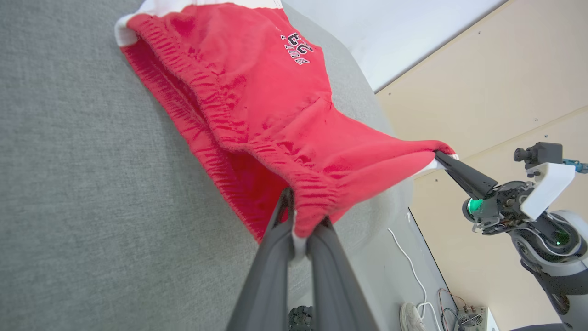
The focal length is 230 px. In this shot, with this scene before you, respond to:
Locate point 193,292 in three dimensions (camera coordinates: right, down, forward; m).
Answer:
(-0.057, 0.077, 0.128)

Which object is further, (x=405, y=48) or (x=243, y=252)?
(x=405, y=48)

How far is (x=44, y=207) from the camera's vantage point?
0.10 metres

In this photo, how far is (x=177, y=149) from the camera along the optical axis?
0.15 metres

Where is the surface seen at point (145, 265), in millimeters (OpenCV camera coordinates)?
(-78, 56, 117)

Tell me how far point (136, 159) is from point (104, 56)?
7.3 centimetres

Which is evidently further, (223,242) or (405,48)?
(405,48)

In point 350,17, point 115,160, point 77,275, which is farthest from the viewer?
point 350,17

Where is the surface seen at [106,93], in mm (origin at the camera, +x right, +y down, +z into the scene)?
(-113, -40, 133)

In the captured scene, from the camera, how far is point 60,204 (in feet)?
0.34

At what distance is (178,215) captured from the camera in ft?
0.45

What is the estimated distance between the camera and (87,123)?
4.77 inches

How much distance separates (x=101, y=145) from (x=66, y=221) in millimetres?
42

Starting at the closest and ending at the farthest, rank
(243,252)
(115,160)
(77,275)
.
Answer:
(77,275) → (115,160) → (243,252)

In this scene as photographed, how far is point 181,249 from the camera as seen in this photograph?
131mm

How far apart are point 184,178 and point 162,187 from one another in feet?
0.05

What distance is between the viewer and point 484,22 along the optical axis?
2.655 ft

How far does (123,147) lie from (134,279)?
0.07 metres

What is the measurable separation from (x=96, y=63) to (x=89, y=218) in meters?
0.10

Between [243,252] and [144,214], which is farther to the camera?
[243,252]

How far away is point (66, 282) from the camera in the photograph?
0.10m

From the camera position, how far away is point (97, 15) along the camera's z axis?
0.486ft

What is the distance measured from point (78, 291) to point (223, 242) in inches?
2.91
